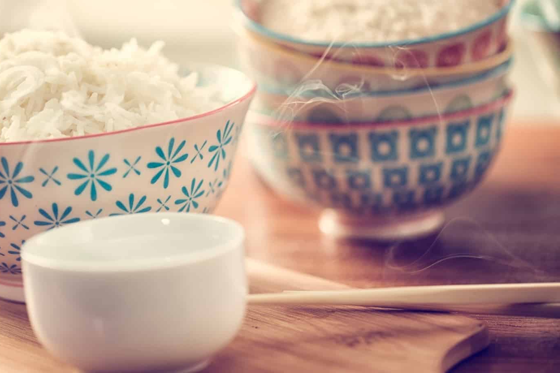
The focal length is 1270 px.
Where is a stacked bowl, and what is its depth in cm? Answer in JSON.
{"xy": [378, 112], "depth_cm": 60.9}
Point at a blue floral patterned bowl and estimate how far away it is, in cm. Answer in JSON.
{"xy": [47, 175], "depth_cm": 50.5}
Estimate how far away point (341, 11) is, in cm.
63.5
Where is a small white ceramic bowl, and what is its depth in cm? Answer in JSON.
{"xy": [137, 291], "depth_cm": 43.4}
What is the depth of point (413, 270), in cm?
58.6
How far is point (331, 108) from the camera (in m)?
0.615
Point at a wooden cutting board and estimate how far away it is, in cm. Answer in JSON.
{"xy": [258, 345], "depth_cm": 48.9}
